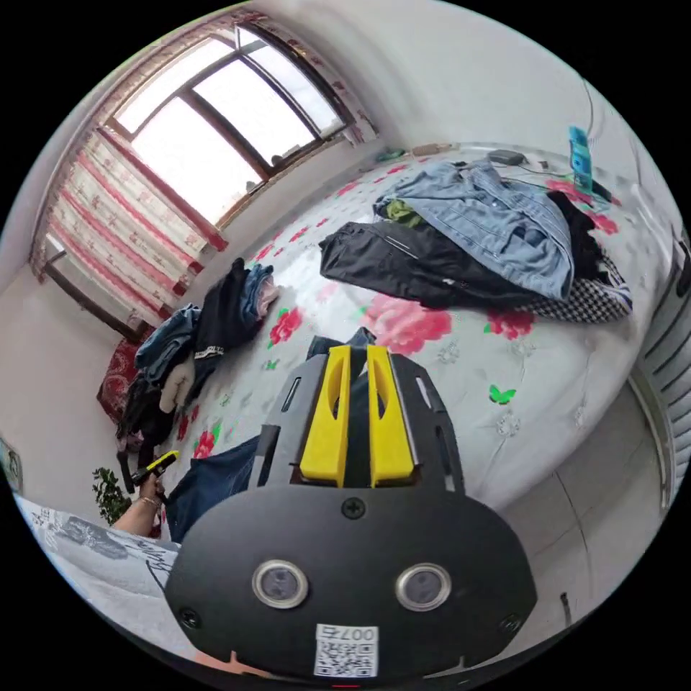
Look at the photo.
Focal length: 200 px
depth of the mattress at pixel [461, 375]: 25.8 cm
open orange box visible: N
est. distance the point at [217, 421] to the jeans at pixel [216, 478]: 18.4 cm
